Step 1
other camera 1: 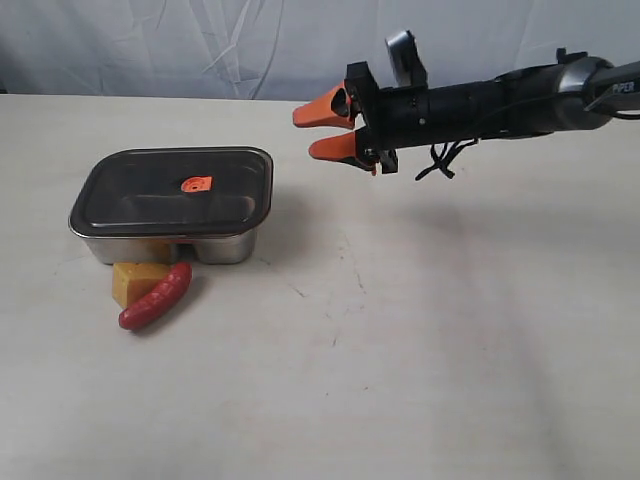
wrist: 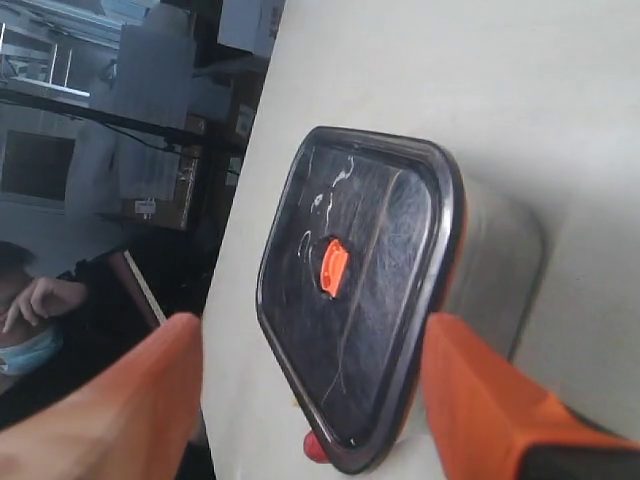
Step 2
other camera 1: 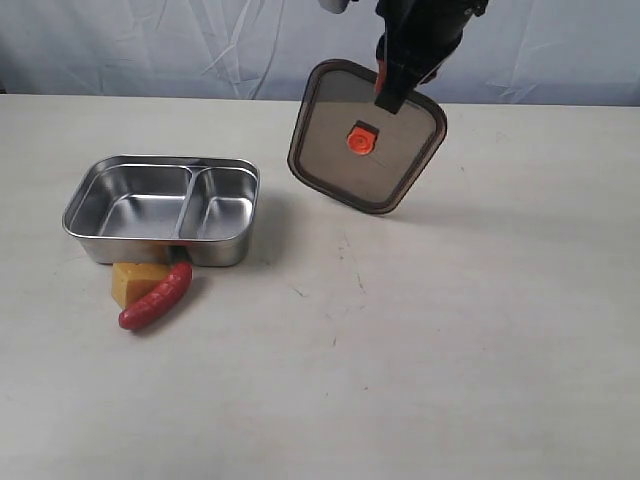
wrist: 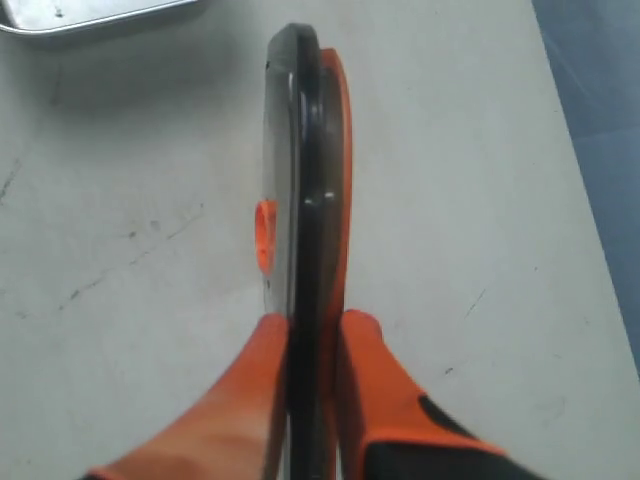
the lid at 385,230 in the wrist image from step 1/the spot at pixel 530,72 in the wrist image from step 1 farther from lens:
the spot at pixel 530,72 in the wrist image from step 1
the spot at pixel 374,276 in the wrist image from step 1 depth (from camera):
0.228 m
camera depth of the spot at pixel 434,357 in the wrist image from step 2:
0.378 m
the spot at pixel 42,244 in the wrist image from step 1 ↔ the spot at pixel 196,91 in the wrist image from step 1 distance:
0.878 m
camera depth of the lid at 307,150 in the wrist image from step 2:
0.098 m
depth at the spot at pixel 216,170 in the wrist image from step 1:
1.826 m
